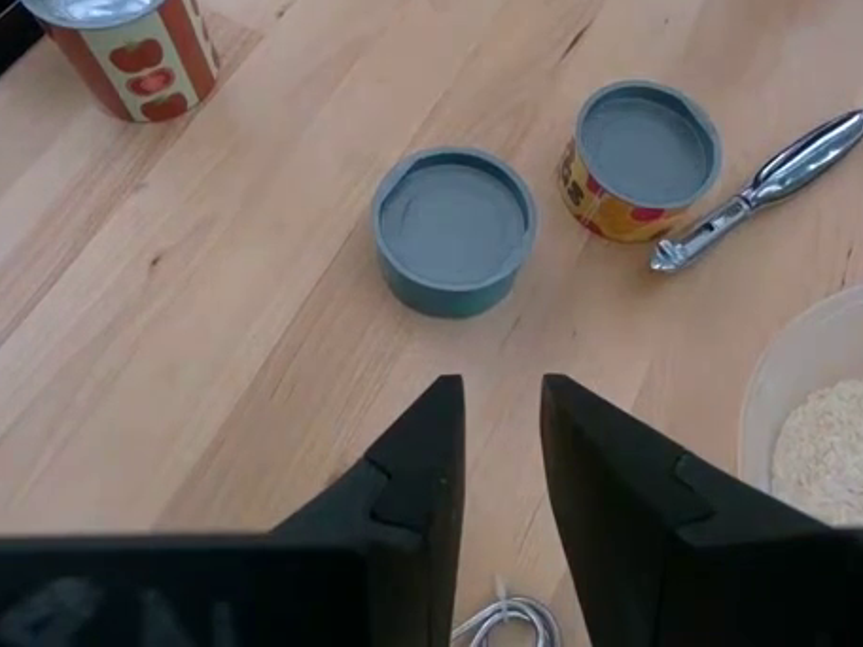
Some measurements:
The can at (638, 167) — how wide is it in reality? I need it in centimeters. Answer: About 7.0 cm.
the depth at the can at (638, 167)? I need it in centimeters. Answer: About 26.0 cm.
